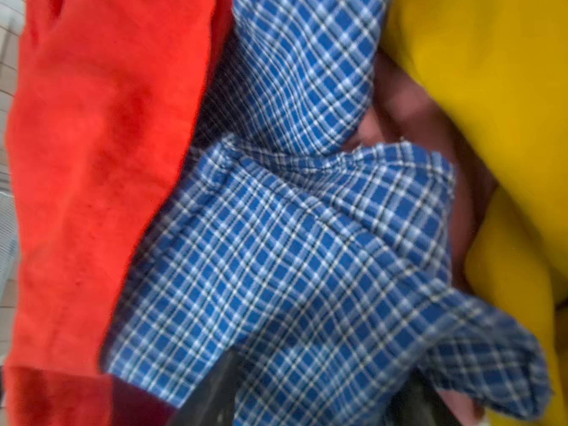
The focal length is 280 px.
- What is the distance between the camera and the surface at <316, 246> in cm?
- 8.5 centimetres.
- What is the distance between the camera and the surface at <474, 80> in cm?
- 7.7 centimetres.
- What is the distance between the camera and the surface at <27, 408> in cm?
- 11.6 centimetres.
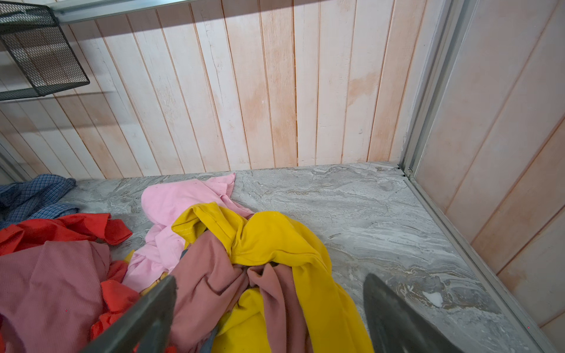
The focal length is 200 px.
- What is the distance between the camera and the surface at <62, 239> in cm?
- 35.4 centimetres.
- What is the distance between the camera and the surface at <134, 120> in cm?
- 53.6 centimetres.
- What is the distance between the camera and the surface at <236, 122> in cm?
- 51.4 centimetres.
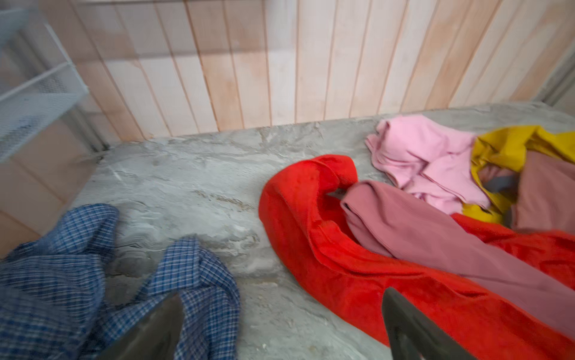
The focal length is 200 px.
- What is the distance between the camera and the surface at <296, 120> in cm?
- 52.2 centimetres.
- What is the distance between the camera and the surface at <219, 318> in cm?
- 21.3 centimetres.
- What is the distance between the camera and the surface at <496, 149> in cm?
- 28.6 centimetres.
